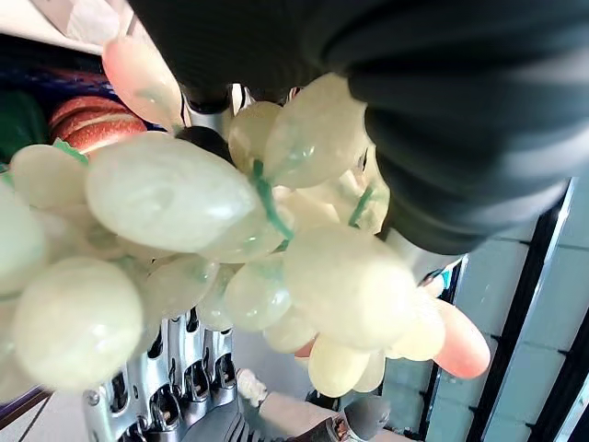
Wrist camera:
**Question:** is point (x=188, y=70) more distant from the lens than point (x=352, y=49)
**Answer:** Yes.

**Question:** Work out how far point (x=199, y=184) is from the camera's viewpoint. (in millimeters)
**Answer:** 79 mm.

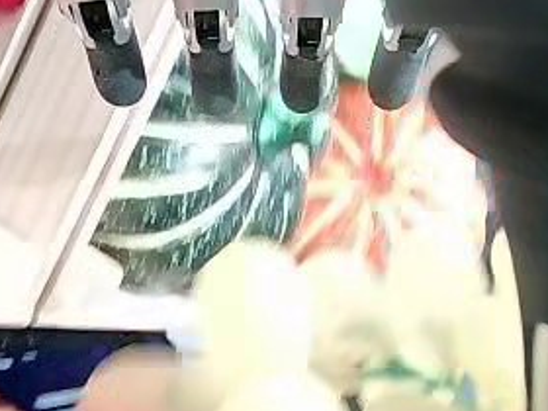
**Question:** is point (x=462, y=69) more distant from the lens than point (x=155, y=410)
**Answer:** No.

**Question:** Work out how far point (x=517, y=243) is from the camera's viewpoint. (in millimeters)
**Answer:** 70 mm.

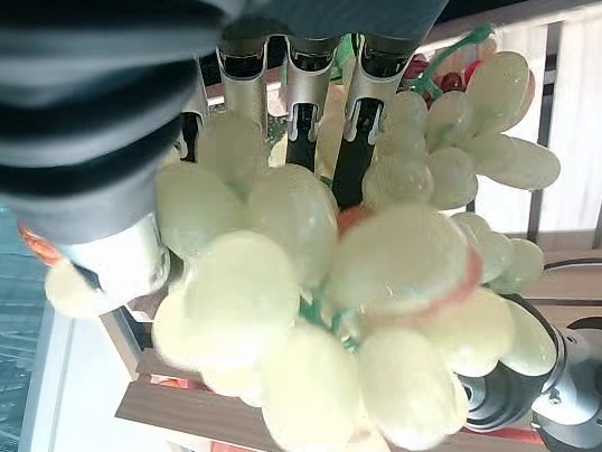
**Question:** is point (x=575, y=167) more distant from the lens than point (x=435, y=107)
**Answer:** Yes.

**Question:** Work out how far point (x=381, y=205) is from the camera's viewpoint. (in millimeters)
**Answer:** 116 mm.

